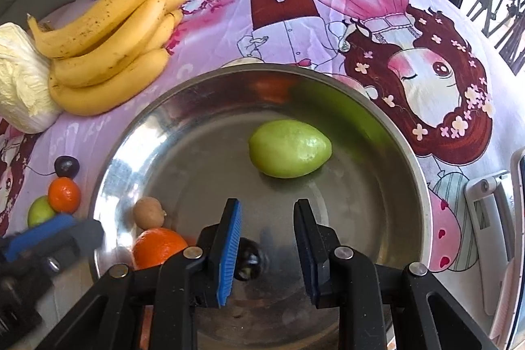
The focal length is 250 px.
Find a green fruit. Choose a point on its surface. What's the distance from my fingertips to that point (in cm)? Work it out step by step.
Where the fingertips would meet: at (266, 208), depth ≈ 12.9 cm
Green fruit: at (283, 148), depth ≈ 15.3 cm
Ahead = object depth − fingertip depth = 15.3 − 12.9 = 2.4 cm
Right of the fingertips ≈ 1.1 cm
Down from the fingertips ≈ -3.2 cm
Straight-line distance = √(ahead² + right² + down²) = √(2.4² + 1.1² + (-3.2)²) = 4.1 cm
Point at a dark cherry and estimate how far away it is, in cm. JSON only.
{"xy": [65, 166], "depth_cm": 19.9}
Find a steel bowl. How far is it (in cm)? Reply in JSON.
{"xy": [184, 153], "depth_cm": 20.1}
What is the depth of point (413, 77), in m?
0.192
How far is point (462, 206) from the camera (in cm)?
14.1
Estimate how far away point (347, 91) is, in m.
0.166
